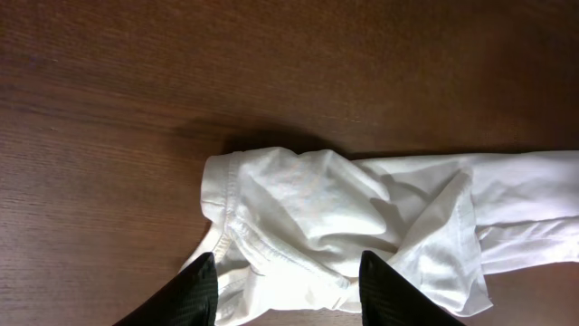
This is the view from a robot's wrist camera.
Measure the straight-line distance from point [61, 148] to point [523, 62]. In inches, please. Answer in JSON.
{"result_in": 15.0}
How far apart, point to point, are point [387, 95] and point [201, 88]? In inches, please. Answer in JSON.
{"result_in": 5.8}
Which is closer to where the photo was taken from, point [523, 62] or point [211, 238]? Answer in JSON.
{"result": "point [211, 238]"}
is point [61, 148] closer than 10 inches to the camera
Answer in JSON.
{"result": true}
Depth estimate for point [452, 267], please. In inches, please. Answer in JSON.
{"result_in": 11.2}
